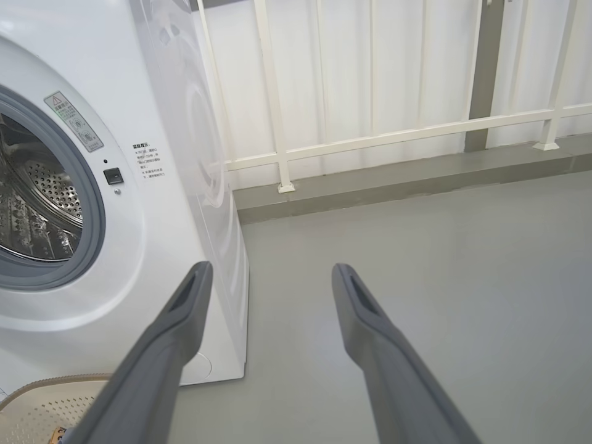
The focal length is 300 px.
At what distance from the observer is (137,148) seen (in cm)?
35.7

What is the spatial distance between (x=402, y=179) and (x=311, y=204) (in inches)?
14.39

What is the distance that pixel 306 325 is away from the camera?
2.354 feet

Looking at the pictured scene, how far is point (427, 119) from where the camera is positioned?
120.8cm

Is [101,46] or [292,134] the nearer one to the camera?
[101,46]

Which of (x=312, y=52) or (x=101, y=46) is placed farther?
(x=312, y=52)

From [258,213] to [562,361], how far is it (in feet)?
2.969

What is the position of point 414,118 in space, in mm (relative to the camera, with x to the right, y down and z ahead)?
(447, -396, 1202)

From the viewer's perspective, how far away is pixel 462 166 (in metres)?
1.247

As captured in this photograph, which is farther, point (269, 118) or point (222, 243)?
point (269, 118)

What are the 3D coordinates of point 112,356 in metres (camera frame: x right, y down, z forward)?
(-0.331, 0.244, 0.511)

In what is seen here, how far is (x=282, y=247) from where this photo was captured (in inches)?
40.84

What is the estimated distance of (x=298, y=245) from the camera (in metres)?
1.034

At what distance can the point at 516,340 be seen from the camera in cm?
63.0

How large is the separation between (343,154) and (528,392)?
97.1 centimetres

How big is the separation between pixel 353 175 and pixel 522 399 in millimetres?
941

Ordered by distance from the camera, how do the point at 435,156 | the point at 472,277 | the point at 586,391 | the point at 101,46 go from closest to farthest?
the point at 101,46, the point at 586,391, the point at 472,277, the point at 435,156

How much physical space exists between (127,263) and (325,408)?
421 millimetres

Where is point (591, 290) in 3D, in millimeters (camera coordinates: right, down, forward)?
(654, 152, 713)

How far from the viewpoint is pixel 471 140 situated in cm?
129.1

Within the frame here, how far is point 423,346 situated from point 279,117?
2.735ft

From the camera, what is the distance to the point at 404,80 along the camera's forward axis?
1.129m

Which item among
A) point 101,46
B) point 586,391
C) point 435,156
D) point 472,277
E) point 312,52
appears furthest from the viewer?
point 435,156
